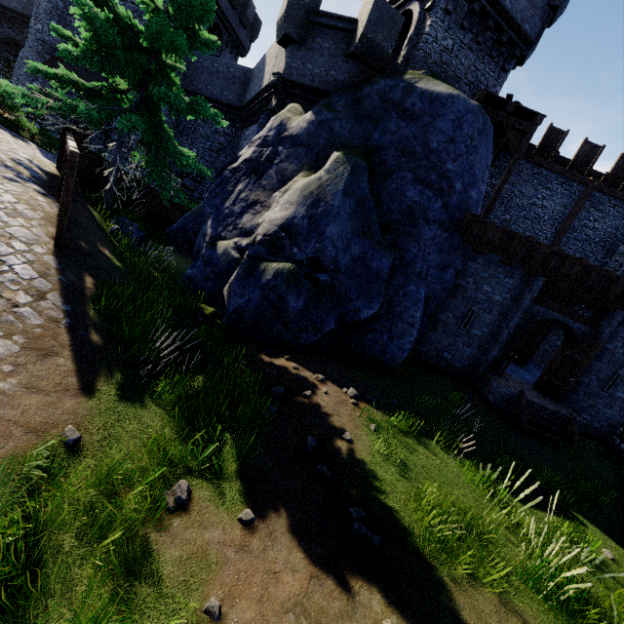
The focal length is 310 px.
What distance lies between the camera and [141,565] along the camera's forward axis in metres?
3.17

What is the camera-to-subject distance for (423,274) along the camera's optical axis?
10.9 metres

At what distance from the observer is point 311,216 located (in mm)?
9320

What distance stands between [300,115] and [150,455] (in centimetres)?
1230

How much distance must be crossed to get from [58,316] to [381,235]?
8.62 metres

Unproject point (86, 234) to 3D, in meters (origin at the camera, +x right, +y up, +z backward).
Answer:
(-5.70, 1.96, -7.88)

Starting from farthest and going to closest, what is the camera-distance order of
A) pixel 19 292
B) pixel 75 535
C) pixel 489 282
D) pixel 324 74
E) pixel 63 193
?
pixel 324 74 → pixel 489 282 → pixel 63 193 → pixel 19 292 → pixel 75 535

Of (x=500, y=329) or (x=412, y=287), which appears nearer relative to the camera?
(x=412, y=287)

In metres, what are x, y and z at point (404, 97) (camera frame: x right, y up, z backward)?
(3.43, 8.00, -11.61)

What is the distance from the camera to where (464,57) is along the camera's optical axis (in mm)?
13672

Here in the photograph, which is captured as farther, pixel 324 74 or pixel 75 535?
pixel 324 74

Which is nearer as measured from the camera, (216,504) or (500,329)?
(216,504)

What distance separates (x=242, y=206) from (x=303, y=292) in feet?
13.8

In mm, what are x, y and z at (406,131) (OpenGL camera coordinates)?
(3357, 6454, -11133)

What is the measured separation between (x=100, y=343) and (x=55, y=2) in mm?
30150

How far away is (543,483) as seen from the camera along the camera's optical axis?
7258mm

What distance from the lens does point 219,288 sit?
9977 mm

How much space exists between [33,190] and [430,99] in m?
12.7

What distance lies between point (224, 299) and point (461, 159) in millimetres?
9683

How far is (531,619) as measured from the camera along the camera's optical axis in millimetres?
4098

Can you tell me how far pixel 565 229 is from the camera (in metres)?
17.1

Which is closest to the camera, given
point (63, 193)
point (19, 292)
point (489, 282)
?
point (19, 292)

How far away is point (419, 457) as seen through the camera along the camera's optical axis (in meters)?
6.44
